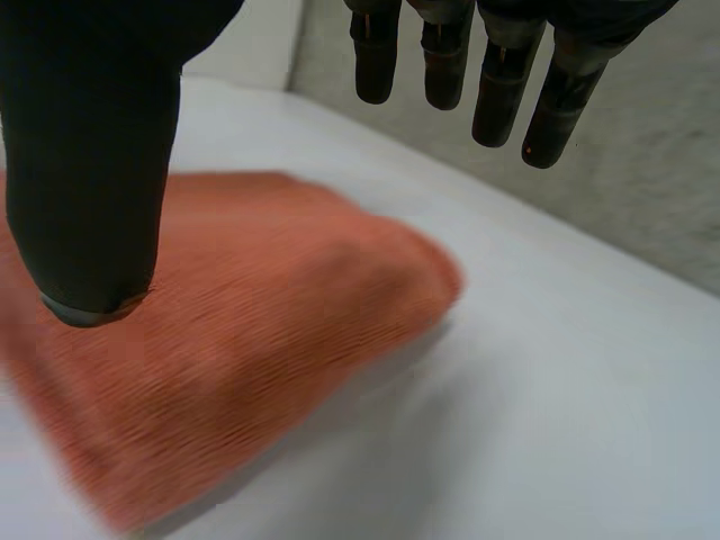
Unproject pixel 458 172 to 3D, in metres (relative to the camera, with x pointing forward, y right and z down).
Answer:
(0.736, 0.170, -0.156)

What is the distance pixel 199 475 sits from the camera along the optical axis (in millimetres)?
155

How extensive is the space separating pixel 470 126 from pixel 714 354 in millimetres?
463

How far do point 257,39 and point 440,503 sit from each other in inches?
33.63

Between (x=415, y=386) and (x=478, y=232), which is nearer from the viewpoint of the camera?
(x=415, y=386)

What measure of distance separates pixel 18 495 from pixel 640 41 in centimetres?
71.8

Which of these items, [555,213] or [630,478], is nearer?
[630,478]

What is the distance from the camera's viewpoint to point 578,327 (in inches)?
14.03

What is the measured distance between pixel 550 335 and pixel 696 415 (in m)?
0.103

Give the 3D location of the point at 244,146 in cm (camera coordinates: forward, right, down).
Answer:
(51.0, -12.8, -13.8)

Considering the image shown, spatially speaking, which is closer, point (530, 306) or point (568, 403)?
point (568, 403)

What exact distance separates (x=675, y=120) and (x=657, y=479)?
0.492 meters

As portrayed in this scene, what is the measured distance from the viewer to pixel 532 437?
23.3 cm

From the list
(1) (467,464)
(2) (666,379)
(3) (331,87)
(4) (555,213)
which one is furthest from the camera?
(3) (331,87)

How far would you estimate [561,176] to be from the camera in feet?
2.113

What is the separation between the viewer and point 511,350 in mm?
298

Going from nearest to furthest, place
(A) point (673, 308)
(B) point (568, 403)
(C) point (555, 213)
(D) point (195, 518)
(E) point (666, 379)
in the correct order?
(D) point (195, 518), (B) point (568, 403), (E) point (666, 379), (A) point (673, 308), (C) point (555, 213)

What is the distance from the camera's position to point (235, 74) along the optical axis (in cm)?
82.4

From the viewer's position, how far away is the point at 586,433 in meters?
0.248

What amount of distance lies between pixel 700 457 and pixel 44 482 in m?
0.330

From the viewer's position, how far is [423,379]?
248mm

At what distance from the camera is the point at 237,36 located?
2.597 ft

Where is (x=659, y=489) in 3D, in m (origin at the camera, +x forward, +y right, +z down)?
(0.227, 0.157, 0.116)
